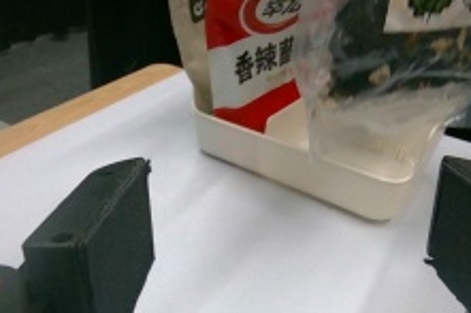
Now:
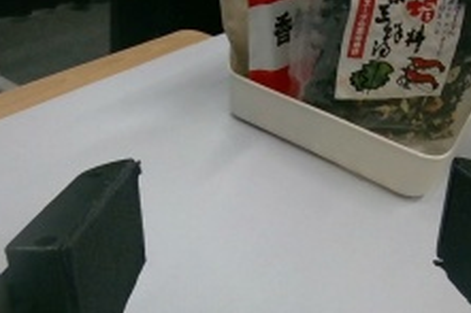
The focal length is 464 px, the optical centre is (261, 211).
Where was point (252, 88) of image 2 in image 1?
[218, 125]
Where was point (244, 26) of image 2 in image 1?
[205, 66]
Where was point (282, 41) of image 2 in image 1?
[244, 79]
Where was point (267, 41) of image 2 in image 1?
[229, 80]
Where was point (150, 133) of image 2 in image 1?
hidden
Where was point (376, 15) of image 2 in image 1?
moved
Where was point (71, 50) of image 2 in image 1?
[52, 81]
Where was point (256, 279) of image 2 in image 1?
out of view
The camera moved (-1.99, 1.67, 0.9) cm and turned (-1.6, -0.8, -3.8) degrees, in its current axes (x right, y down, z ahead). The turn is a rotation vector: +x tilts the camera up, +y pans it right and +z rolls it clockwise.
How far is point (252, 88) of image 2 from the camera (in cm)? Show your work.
In image 1: (218, 125)
Lens distortion: small
Without the rotation = (218, 125) rotated by (1.6, 0.8, 3.8) degrees = (231, 109)
Parallax in x = 231 - 252 = -21 px
Pixels from centre = 231 - 261 = -30 px
Depth = (focal length × move right - pixels from centre × move ahead) / parallax = (464 × (-1.99) - (-30) × 0.9) / (-21) = (-923.36 - (-27)) / (-21) = -896.36 / (-21) = 42.7 cm
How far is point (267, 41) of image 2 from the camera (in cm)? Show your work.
In image 1: (229, 80)
Lens distortion: small
Without the rotation = (229, 80) rotated by (1.6, 0.8, 3.8) degrees = (245, 64)
Parallax in y = 64 - 41 = 23 px
Pixels from centre = 64 - 211 = -147 px
Depth = (focal length × move down - pixels from centre × move ahead) / parallax = (464 × 1.67 - (-147) × 0.9) / 23 = (774.88 - (-132.3)) / 23 = 907.18 / 23 = 39.4 cm
